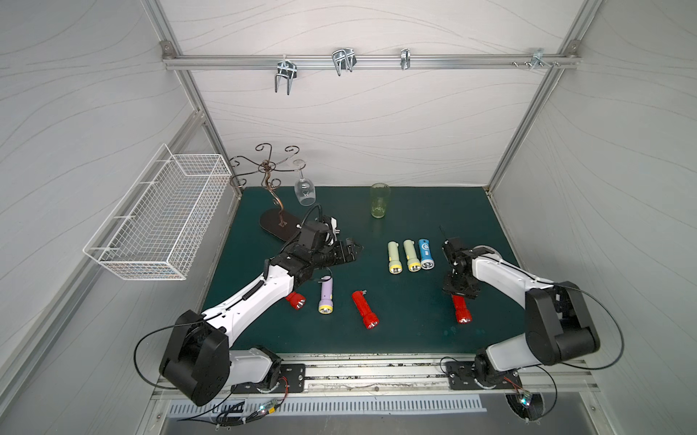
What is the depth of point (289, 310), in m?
0.868
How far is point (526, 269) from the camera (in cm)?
103.6
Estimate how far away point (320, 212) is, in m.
0.718
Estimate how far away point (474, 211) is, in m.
1.163
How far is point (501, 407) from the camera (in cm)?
71.2
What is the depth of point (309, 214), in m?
0.655
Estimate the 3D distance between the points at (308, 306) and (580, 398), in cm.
81.5
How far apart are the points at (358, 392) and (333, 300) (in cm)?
26.6
